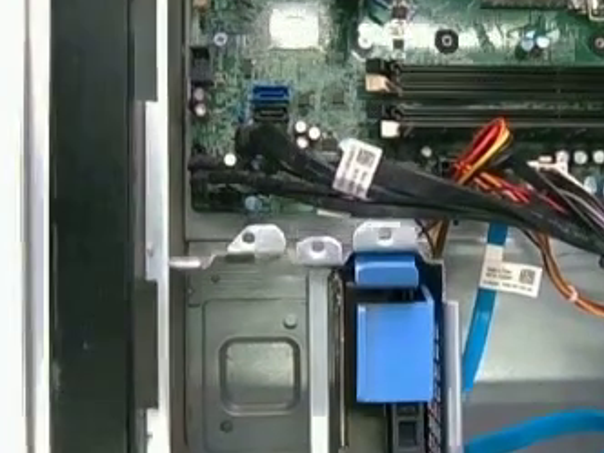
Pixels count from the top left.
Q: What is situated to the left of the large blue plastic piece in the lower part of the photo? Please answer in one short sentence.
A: A grey metal panel with a rounded square outline is to the left of the blue plastic piece.
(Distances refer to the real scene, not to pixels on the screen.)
Q: dist the point at 70,259 to the point at 595,175? Tell me briefly.
A: Looks like 246 millimeters.
Q: How far is the spot at 261,379 from me, looking through this camera? Tell me briefly.
A: Close to 346 millimeters.
Q: The point at 501,410 is it farther from camera than the point at 435,390? Yes or no?
A: yes
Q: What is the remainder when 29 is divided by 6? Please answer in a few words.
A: The remainder is five.
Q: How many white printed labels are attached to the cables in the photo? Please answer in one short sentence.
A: There are two white printed labels attached to the cables.
Q: Let me know the depth of the point at 70,259. Tell me briefly.
A: Looks like 178 millimeters.
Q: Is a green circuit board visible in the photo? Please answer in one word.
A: Yes
